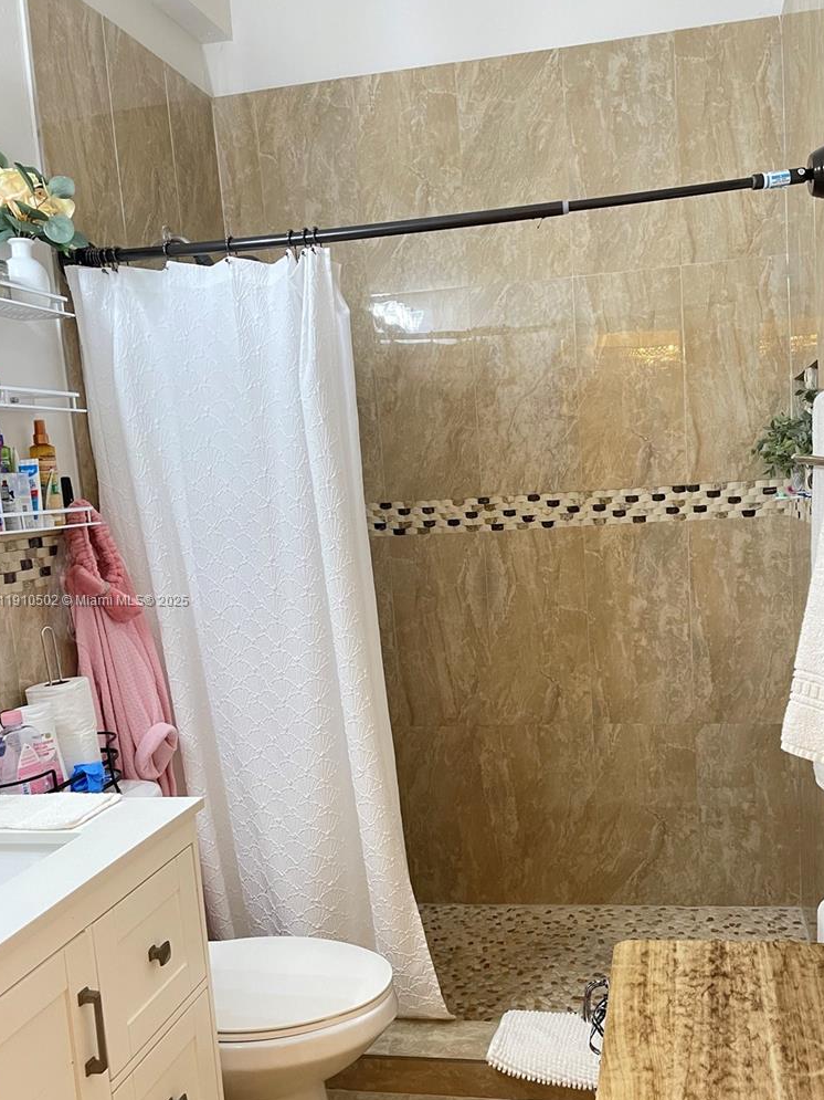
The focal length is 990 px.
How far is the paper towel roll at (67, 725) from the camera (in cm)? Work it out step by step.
Endpoints: (53, 681), (91, 763)
Actual span ≈ 18.2 cm
Span in pixels = √((91 − 53)² + (763 − 681)²) = 90 px
Depth = focal length × actual span ÷ span in pixels = 990 × 18.2 ÷ 90 = 200.2 cm
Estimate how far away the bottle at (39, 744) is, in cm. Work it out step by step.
Endpoints: (39, 706), (42, 775)
Actual span ≈ 13.1 cm
Span in pixels = √((42 − 39)² + (775 − 706)²) = 69 px
Depth = focal length × actual span ÷ span in pixels = 990 × 13.1 ÷ 69 = 188.0 cm
